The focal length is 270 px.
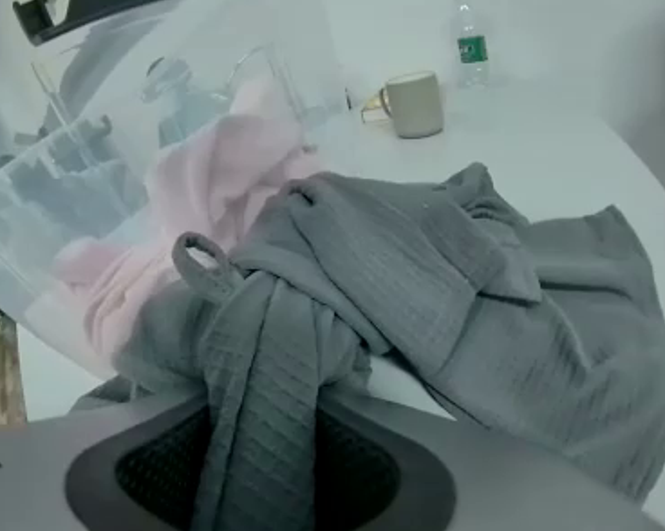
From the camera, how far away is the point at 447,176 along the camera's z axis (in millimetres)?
334

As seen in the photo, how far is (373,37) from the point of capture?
634mm

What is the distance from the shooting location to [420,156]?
1.273ft

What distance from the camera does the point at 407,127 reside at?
0.430 meters

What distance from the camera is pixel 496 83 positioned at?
1.933 feet

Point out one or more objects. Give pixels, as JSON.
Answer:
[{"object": "grey garment", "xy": [488, 293]}]

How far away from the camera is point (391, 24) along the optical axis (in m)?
0.595

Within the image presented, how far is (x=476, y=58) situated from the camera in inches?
20.95

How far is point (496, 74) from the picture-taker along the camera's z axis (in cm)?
59.2
